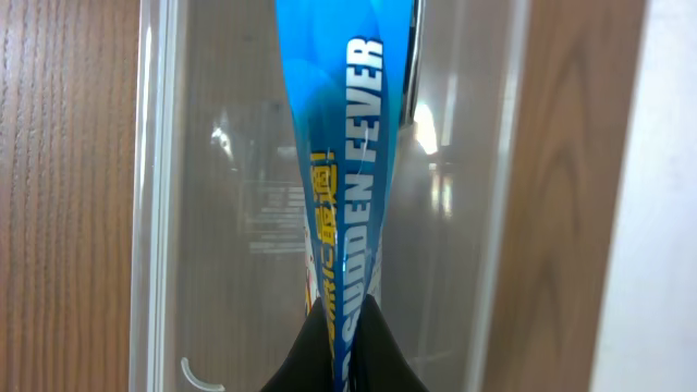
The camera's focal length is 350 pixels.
* **depth excess of the spot at pixel x=688, y=122 over the spot at pixel x=280, y=225:** 10.5cm.
* **direct distance the spot at pixel x=618, y=65–the spot at pixel x=455, y=72:** 20.0cm.
* **distance camera to the spot at pixel x=455, y=72:** 25.2cm.
* **depth at the spot at pixel x=134, y=302:** 18.1cm.
* **range to the spot at pixel x=76, y=325:** 17.1cm.
* **true distance the spot at pixel x=688, y=122 to the spot at pixel x=264, y=244:** 38.4cm.
* **farther one between the spot at pixel x=264, y=244 and the spot at pixel x=618, y=65:** The spot at pixel x=618, y=65.
